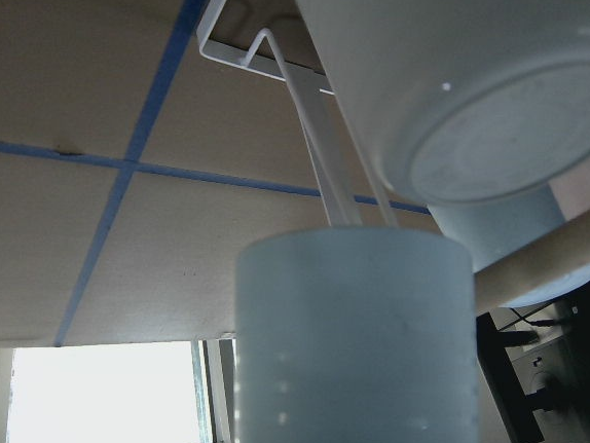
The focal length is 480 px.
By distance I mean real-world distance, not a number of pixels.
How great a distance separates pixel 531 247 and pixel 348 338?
3.12 inches

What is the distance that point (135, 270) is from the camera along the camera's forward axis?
1.569 feet

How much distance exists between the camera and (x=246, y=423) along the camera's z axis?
0.357ft

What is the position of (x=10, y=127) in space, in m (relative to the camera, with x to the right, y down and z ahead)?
(-0.168, -0.055, 0.284)

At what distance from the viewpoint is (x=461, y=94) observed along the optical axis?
8.3 cm

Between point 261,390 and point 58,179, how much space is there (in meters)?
0.283

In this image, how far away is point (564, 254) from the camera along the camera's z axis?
13.6 centimetres

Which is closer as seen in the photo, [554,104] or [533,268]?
[554,104]

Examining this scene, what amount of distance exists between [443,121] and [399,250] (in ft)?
0.099

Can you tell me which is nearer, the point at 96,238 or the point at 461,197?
the point at 461,197

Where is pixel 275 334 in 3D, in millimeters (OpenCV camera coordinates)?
(-4, 25, 104)

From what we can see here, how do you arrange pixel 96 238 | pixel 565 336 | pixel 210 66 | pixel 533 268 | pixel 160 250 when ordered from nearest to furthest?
pixel 533 268 → pixel 210 66 → pixel 96 238 → pixel 160 250 → pixel 565 336

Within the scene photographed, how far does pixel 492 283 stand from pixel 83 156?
268 mm

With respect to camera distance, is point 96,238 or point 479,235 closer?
point 479,235

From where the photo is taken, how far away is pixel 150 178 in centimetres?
35.1

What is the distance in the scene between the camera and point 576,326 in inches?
22.76

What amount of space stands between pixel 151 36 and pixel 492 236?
19.5cm

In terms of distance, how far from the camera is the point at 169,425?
6.607ft

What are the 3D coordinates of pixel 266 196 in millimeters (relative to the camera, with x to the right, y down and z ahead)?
(-24, -21, 403)

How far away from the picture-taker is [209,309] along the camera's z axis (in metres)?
0.616

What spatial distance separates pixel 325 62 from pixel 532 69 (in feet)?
0.174

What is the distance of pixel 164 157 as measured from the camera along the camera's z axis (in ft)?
1.095

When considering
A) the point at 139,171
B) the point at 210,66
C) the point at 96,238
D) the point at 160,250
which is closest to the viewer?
the point at 210,66
